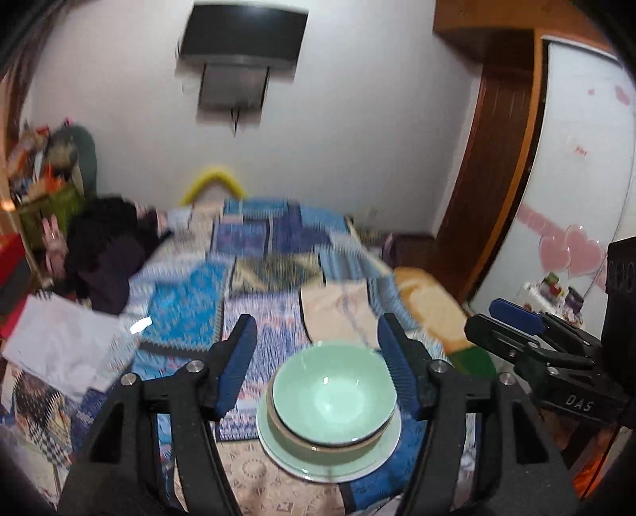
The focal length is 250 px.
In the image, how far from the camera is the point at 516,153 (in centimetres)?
133.5

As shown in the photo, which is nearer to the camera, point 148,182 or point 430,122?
point 148,182

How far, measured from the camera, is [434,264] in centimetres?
204.3

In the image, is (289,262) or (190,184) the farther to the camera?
(190,184)

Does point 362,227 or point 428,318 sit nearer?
point 428,318

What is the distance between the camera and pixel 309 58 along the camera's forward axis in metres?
1.16

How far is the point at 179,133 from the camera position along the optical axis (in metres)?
1.17

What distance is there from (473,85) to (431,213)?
1.46 metres

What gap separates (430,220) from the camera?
2.32 metres

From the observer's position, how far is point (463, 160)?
1.90 metres

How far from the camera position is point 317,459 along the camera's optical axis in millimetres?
212

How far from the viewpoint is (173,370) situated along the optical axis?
315 mm

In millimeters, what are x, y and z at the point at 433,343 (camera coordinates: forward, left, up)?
(430, -230, -173)

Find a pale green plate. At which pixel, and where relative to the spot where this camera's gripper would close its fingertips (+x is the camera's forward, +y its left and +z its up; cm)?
(370, 457), offset (8.7, -6.3, -20.9)

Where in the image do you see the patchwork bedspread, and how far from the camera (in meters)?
[262, 294], 0.526 meters

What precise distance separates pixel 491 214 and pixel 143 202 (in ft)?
8.68

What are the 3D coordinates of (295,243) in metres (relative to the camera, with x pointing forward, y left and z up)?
(0.765, 0.073, 0.042)

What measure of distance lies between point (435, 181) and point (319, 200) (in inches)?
46.11

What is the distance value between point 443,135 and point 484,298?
1453 mm
